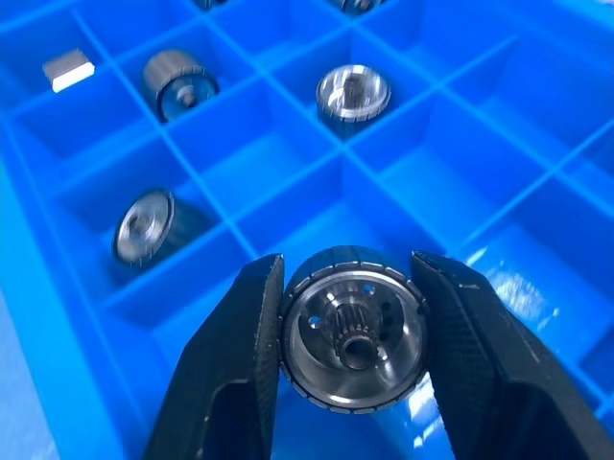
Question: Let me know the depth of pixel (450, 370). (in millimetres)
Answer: 71 mm from the camera.

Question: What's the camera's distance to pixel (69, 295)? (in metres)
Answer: Approximately 0.109 m.

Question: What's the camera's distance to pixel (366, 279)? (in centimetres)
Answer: Maybe 8.1 cm.

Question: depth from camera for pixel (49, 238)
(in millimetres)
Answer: 122 mm or so.

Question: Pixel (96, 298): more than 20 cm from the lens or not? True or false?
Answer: false

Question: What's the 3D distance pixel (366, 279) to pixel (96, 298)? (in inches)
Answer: Approximately 3.6 in.

